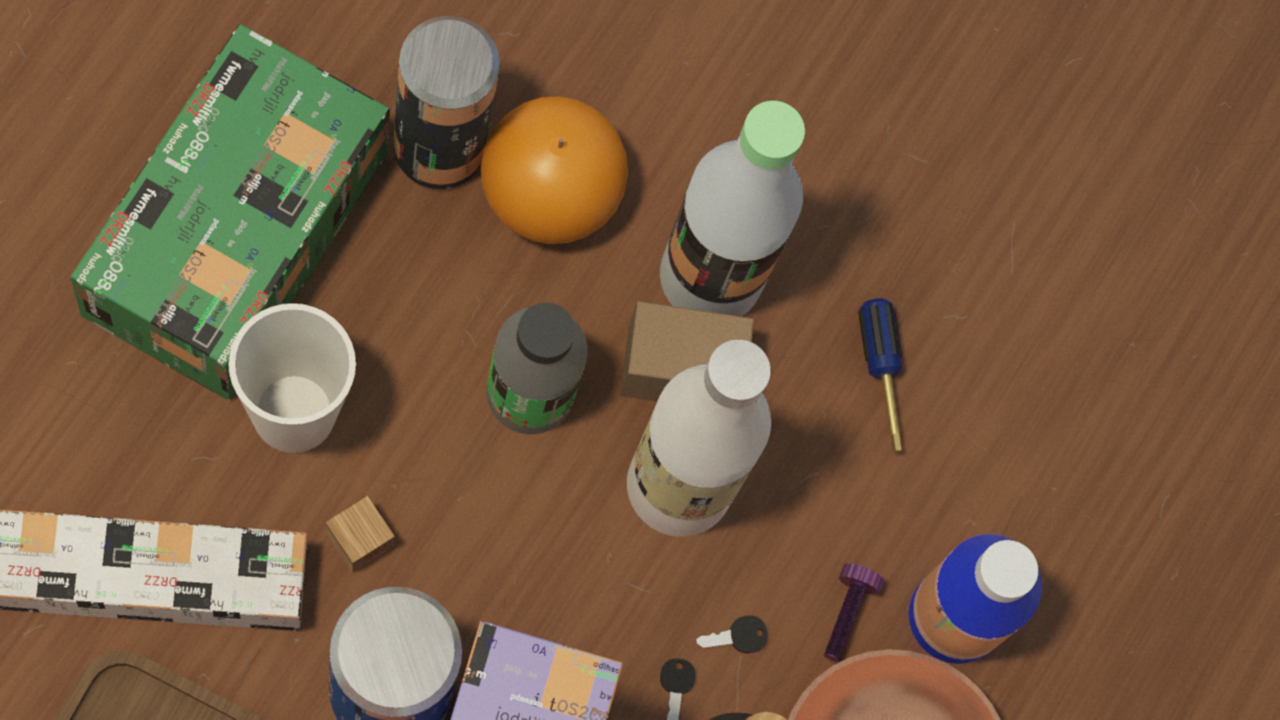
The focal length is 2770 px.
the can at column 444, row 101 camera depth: 1.46 m
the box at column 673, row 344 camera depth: 1.53 m
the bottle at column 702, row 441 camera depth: 1.39 m
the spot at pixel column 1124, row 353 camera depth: 1.61 m
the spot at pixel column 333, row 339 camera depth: 1.47 m
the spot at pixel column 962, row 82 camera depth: 1.64 m
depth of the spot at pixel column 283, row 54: 1.52 m
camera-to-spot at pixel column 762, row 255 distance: 1.47 m
